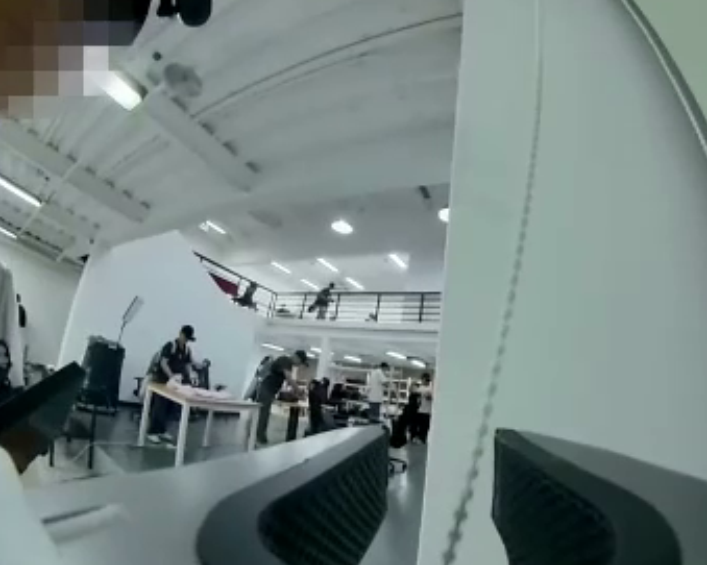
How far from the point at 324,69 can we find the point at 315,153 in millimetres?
646

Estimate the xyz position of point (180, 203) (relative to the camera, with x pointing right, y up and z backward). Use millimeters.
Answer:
(-1600, 705, -2814)

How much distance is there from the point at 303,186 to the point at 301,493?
2.116 m

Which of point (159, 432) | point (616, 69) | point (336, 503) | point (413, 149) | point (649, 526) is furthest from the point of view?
point (159, 432)

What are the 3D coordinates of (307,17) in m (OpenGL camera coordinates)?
(-0.260, 1.130, -1.159)

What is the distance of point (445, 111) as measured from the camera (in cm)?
145.2

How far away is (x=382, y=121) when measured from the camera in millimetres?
1638

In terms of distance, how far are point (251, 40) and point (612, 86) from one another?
1.659 meters

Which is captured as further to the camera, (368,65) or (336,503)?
(368,65)

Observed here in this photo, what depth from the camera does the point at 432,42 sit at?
1.131 meters

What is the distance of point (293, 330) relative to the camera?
521.7cm

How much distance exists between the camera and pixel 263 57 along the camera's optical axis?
1.396m

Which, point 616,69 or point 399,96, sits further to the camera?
point 399,96

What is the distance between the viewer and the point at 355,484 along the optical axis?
8.2 cm

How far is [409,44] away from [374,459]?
1549 millimetres

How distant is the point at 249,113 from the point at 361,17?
0.943m

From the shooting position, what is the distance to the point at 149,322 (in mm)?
4223

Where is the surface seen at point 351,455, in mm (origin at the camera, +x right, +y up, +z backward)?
(-2, -48, -83)

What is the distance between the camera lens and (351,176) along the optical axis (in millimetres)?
1884

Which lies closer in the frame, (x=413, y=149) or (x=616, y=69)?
(x=616, y=69)

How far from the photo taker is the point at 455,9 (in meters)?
0.962

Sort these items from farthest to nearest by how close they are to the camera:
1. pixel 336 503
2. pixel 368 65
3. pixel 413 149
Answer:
pixel 413 149 → pixel 368 65 → pixel 336 503

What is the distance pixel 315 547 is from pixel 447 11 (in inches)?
59.11
